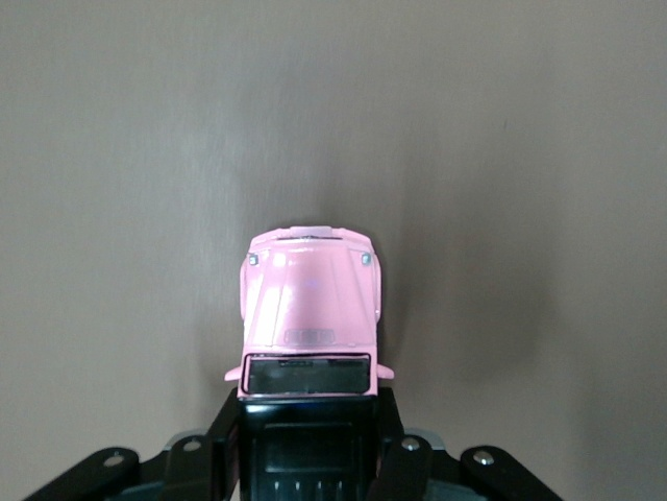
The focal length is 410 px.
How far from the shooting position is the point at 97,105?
0.156m

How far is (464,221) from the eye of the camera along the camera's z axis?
0.164 meters

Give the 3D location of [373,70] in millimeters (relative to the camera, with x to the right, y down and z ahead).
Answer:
(15, -73, 159)

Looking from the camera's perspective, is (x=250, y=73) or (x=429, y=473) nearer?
(x=429, y=473)

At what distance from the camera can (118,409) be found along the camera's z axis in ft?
0.541

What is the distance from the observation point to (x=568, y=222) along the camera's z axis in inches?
6.53

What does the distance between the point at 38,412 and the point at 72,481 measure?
0.087 meters

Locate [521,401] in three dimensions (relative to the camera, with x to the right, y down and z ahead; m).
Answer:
(0.079, 0.062, 0.171)

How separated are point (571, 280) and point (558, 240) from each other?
1.8 centimetres

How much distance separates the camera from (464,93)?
161 millimetres

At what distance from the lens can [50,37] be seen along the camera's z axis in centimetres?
15.4

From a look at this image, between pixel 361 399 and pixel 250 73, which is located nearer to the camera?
pixel 361 399

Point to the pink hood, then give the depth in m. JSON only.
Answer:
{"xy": [309, 303], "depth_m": 0.130}

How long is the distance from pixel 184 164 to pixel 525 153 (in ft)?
0.449

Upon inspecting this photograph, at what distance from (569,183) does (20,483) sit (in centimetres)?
25.7

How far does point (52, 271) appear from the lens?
160mm

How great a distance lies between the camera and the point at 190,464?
0.336 feet
